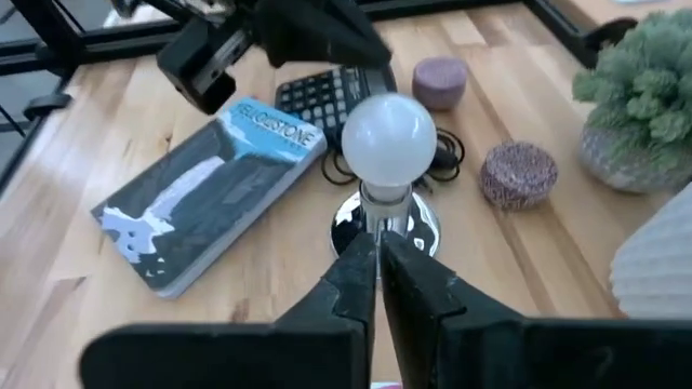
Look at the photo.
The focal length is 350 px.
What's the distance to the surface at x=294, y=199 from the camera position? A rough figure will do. About 36 cm from the camera.
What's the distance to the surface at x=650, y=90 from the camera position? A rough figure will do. About 26 cm from the camera.
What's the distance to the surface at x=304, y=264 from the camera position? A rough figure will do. About 31 cm from the camera.
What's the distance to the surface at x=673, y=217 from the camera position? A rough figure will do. About 22 cm from the camera.
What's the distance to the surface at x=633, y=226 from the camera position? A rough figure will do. About 31 cm from the camera.
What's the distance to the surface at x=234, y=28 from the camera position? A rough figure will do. About 21 cm from the camera.
